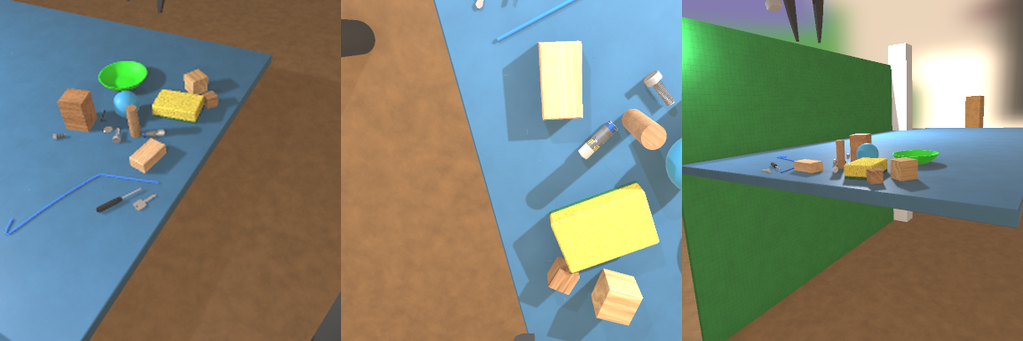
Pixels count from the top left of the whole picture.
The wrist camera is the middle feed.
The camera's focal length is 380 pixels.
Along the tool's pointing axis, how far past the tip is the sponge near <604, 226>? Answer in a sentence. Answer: Moving straight along its axis, the tool tip reaches the level of the sponge near <604, 226> after 30 cm.
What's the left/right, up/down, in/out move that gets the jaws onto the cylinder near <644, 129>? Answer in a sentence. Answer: In the end effector's own frame, reaching the cylinder near <644, 129> takes a move of 6 cm to the right, 0 cm up and 26 cm forward.
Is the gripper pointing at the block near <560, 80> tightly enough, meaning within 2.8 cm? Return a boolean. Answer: false
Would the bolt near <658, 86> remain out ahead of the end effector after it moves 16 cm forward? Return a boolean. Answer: true
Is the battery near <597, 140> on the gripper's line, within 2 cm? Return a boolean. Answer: false
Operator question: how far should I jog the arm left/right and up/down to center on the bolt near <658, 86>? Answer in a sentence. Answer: The lateral and vertical move bringing the gripper in line with the bolt near <658, 86> is 8 cm to the right and 3 cm up.
